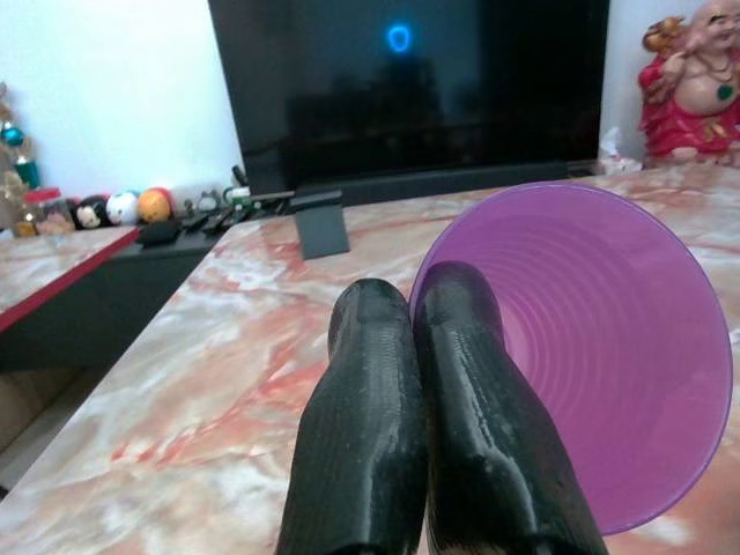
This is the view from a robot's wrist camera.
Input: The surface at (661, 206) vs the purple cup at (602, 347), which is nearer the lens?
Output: the purple cup at (602, 347)
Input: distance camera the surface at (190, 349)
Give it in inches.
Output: 18 in
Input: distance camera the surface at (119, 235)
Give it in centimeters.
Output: 88 cm
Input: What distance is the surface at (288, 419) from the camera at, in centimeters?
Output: 34 cm
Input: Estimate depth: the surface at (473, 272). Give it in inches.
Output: 4 in
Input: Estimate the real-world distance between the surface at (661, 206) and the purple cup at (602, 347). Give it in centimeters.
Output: 63 cm
